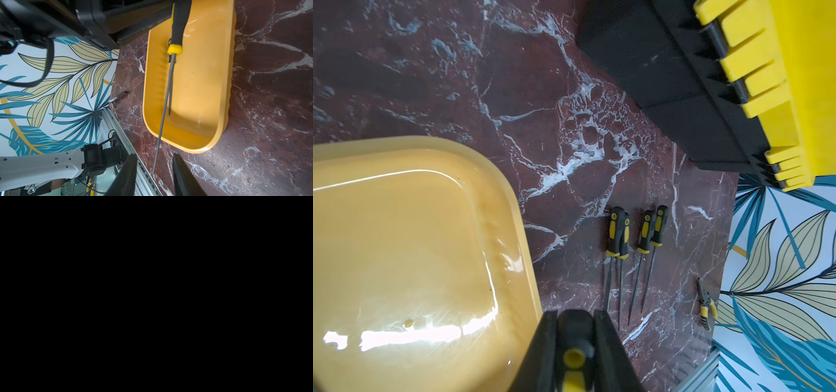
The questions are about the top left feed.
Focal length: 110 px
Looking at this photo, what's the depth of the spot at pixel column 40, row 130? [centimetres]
52.5 centimetres
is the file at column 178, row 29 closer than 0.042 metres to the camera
No
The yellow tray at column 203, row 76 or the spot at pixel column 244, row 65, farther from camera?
The yellow tray at column 203, row 76
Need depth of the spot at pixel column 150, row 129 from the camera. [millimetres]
228 millimetres
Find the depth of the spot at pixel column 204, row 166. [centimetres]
20.7 centimetres
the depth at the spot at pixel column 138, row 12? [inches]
3.0 inches
